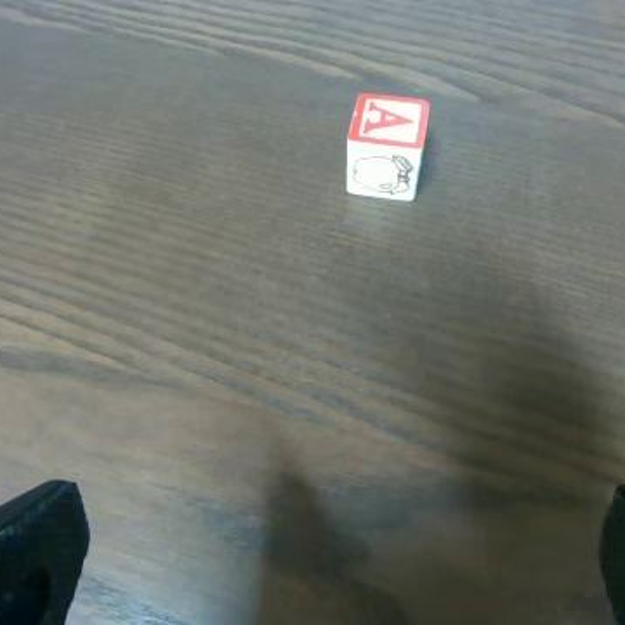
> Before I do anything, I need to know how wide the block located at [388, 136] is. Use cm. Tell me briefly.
For the block located at [388, 136], the width is 3.0 centimetres.
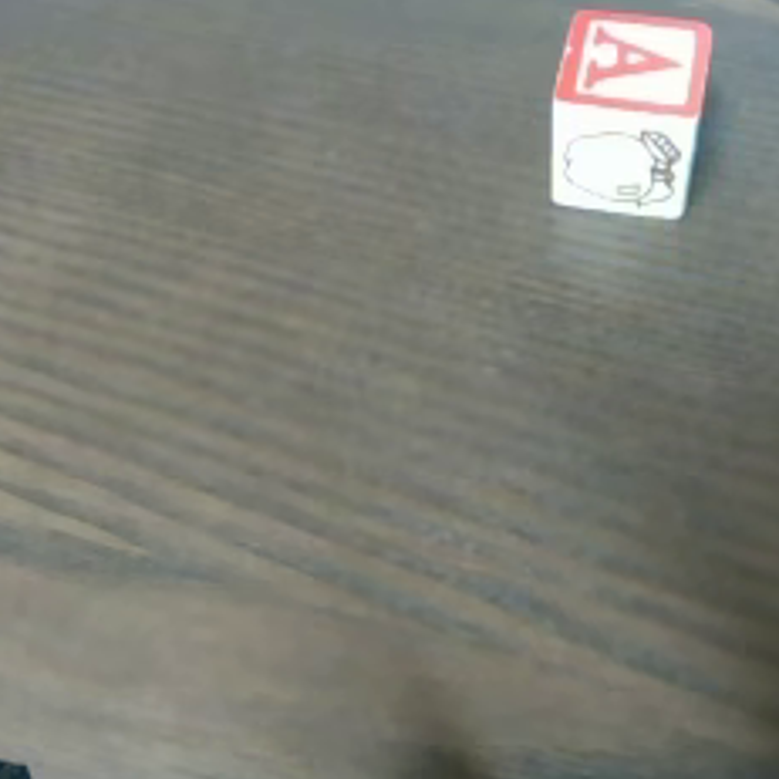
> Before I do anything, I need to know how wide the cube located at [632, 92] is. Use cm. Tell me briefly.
For the cube located at [632, 92], the width is 3.0 centimetres.
